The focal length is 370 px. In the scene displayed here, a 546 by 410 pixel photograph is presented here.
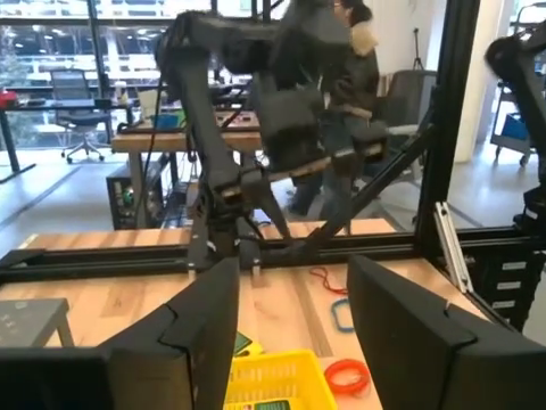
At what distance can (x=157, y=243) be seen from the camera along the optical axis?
0.723m

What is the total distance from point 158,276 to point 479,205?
308.1 cm

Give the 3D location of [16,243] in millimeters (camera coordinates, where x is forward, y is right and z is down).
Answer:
(2527, -1810, 269)

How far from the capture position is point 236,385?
36.1 centimetres

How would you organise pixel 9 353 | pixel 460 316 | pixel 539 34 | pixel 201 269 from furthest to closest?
1. pixel 539 34
2. pixel 201 269
3. pixel 460 316
4. pixel 9 353

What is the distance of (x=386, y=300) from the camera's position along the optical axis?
81mm

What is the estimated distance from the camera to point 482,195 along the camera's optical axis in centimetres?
324.5

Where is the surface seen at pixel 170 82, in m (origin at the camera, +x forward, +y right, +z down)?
(0.628, -0.177, -0.210)

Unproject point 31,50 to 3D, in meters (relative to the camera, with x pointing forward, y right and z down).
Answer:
(3.746, -2.517, -1.605)

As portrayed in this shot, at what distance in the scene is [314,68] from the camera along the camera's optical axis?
366mm

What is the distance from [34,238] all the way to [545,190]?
99.3cm

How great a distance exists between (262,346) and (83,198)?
11.046ft

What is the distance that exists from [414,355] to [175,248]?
63.4 cm

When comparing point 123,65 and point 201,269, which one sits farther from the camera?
point 123,65

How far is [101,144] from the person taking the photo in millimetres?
4216

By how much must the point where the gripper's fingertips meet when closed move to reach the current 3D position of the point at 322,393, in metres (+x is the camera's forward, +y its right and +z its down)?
(0.220, 0.037, 0.150)

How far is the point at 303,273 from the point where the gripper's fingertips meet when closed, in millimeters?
522

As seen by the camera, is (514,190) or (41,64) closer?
(514,190)

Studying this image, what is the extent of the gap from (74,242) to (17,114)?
4179 millimetres

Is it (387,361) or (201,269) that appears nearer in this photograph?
(387,361)

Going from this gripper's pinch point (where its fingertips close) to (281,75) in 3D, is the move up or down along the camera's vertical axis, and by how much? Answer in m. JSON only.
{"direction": "up", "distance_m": 0.154}

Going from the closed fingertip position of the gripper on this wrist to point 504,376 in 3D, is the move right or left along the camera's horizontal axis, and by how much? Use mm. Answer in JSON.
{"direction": "right", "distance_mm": 23}

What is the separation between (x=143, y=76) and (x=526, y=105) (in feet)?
12.547

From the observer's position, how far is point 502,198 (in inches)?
125.16

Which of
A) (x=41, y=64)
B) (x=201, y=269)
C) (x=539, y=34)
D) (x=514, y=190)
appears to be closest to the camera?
(x=201, y=269)

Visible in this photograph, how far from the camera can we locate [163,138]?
5.949 ft

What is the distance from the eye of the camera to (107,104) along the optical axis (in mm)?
3842
